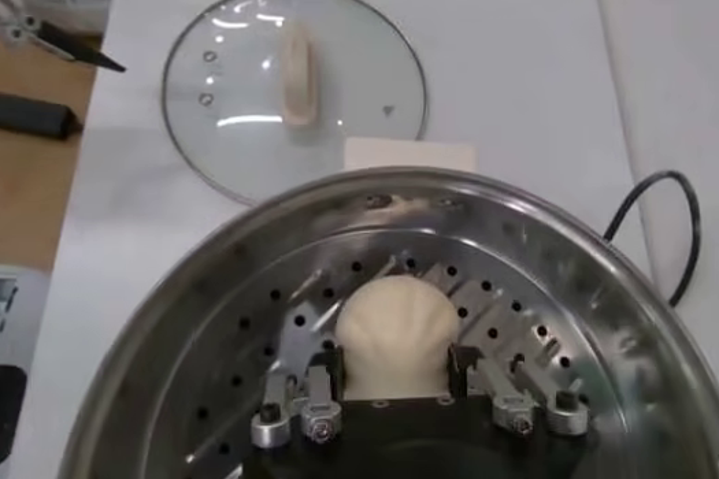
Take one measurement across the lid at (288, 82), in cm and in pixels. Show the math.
Actual span ≈ 27.3 cm
Opposite edges: (167, 127), (403, 40)
Span in pixels = √((403 - 167)² + (127 - 40)²) = 252 px
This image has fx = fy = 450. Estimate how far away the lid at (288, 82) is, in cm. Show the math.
Distance from the camera = focal length × actual span / span in pixels = 450 × 27.3 / 252 = 48.8 cm
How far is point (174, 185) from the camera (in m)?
0.442
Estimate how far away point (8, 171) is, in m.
1.175
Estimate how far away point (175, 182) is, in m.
0.444
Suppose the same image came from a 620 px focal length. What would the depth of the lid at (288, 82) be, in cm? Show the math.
Distance from the camera = focal length × actual span / span in pixels = 620 × 27.3 / 252 = 67.2 cm
